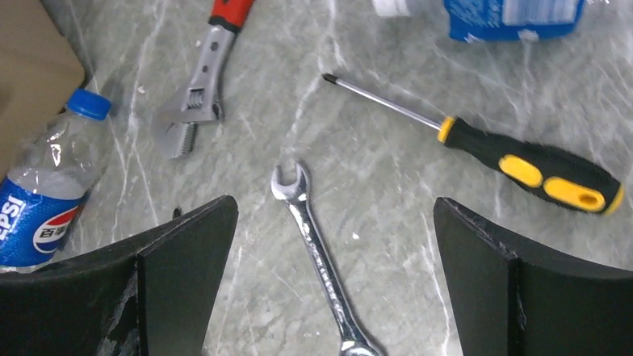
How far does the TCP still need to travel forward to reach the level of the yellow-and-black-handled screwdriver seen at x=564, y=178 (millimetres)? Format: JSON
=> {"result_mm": 32}
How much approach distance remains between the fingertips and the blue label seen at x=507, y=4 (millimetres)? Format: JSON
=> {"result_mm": 98}
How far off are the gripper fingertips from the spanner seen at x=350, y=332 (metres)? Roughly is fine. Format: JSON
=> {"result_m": 0.14}
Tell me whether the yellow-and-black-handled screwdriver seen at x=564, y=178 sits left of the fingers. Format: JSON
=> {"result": false}
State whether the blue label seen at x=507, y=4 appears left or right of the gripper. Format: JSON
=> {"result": "right"}
